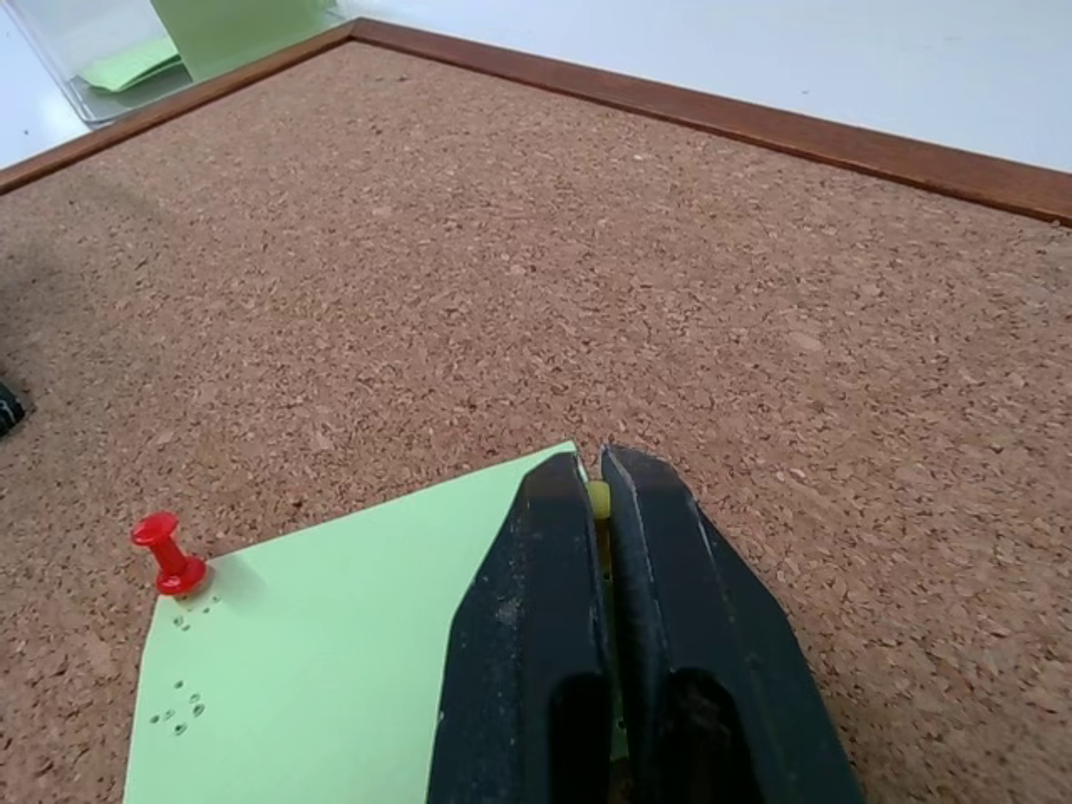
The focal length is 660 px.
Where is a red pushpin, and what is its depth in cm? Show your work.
Location: (161, 550)
Edges: (150, 514), (190, 593)
Size in the image = sqrt((190 - 150)**2 + (593 - 514)**2) = 89 px
Physical size ~ 1.4 cm
Depth = focal length * physical size / size in the image = 660 * 1.4 / 89 = 10.4 cm
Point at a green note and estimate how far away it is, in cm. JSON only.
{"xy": [386, 652], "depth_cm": 9.5}
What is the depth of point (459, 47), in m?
0.263
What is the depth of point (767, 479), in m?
0.106
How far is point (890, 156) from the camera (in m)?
0.164
